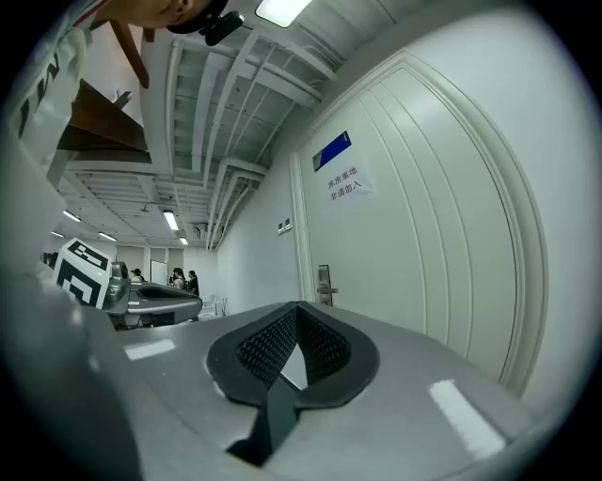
range to point (214, 204) (cm) = 195.1
point (419, 306)/point (333, 320) farther from lens = point (419, 306)
depth at point (422, 172) (cm) = 36.7
far object point (327, 254) vs point (331, 317) = point (327, 254)
d(point (327, 254), point (422, 172)) (cm) = 53.3
depth at point (332, 256) (cm) = 68.2
